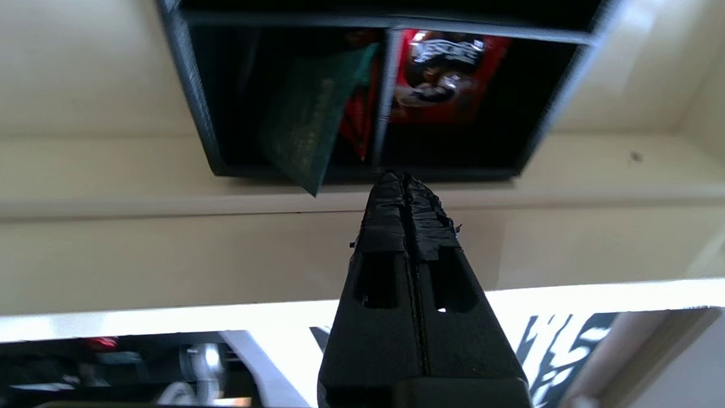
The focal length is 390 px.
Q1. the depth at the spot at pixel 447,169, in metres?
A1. 0.229m.

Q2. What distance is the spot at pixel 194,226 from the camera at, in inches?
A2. 8.9in.

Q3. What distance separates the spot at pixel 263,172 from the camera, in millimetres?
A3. 208mm.

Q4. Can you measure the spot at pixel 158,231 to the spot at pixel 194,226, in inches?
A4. 0.8in.

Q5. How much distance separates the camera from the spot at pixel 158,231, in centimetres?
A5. 22.3cm.

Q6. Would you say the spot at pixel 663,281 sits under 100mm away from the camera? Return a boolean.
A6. False

